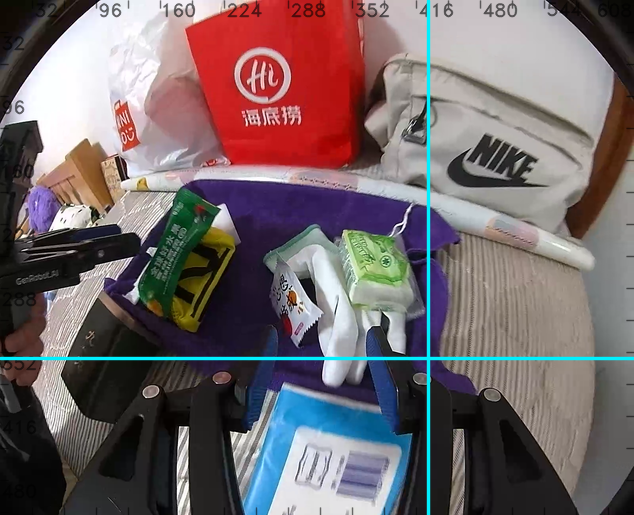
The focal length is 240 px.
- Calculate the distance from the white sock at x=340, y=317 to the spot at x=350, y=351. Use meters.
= 0.026
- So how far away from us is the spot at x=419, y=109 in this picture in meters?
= 0.229
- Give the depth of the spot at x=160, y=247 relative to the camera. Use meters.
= 0.203
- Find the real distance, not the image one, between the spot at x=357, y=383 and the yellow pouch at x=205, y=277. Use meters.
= 0.167
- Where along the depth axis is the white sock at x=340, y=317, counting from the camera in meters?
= 0.172
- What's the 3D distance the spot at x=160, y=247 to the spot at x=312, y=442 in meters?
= 0.215
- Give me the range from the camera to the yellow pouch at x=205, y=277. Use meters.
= 0.218
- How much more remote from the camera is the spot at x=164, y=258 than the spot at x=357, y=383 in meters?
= 0.038
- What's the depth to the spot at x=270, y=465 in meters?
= 0.107
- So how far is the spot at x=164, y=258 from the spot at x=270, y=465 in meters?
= 0.200
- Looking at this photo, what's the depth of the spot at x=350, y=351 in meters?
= 0.163
